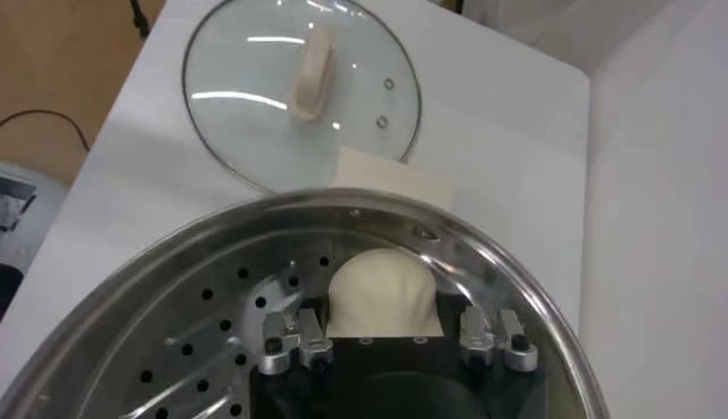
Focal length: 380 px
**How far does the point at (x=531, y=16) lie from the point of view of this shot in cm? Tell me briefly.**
In this image, the depth of the point at (x=531, y=16) is roughly 81.3cm.

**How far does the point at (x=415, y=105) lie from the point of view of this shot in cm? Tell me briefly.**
In this image, the depth of the point at (x=415, y=105) is roughly 48.7cm.

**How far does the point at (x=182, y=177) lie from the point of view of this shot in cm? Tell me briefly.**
In this image, the depth of the point at (x=182, y=177) is roughly 39.5cm.

